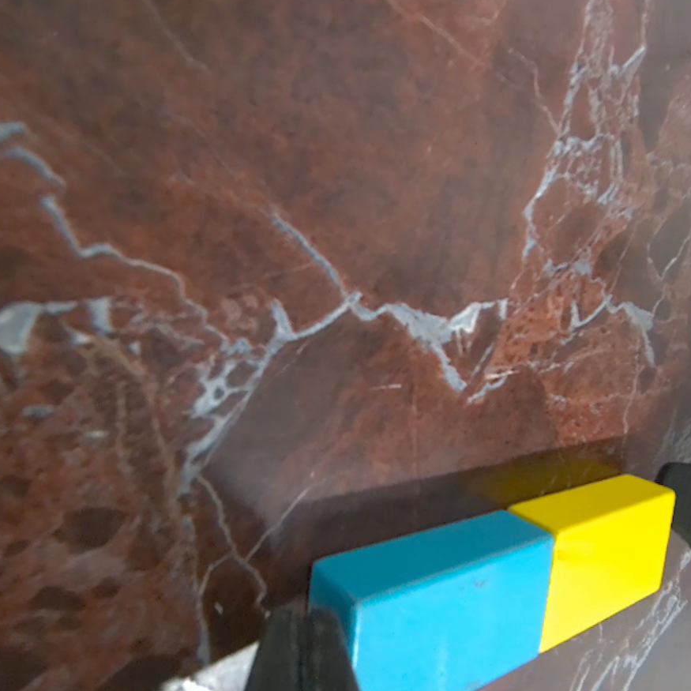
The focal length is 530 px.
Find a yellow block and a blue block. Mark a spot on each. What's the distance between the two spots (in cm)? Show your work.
Yellow block: at (609, 521), depth ≈ 13.3 cm
Blue block: at (441, 597), depth ≈ 10.3 cm
Difference across the image ≈ 5.0 cm
Depth difference = 13.3 - 10.3 = 3.0 cm
Total distance = √(difference across the image² + depth difference²) = √(5.0² + 3.0²) = 5.8 cm
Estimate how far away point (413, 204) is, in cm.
10.5
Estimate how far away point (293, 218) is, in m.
0.091
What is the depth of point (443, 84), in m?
0.104
